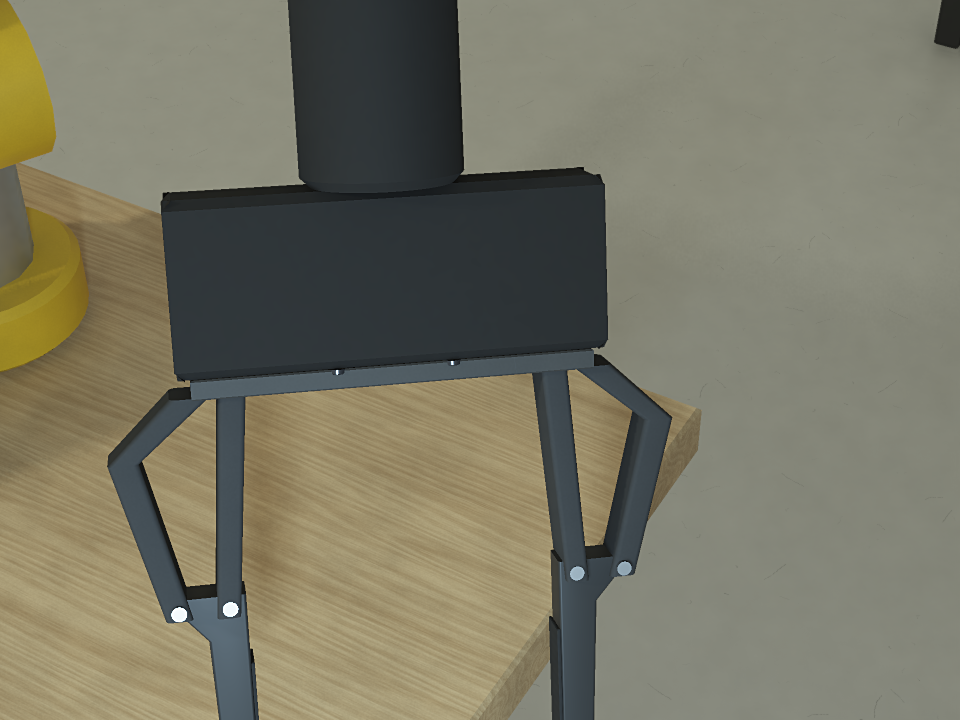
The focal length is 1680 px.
Operator: Is distance camera to the spot at (558, 688) smaller than 30 cm? Write 1 for yes and 0 for no.
Robot: 0
Operator: Quick one: depth of the spot at (32, 201)?
Robot: 92.4 cm
Operator: What distance separates the spot at (466, 230) from the camera?
Robot: 48.3 cm
Operator: Could you tell me how far apart the spot at (904, 590) and the spot at (568, 427) really are?
Robot: 137.2 cm
Operator: The spot at (568, 427) — depth?
Robot: 50.5 cm
Operator: Judging from the image, how far is the spot at (32, 201) from the spot at (466, 230)?
Robot: 50.6 cm
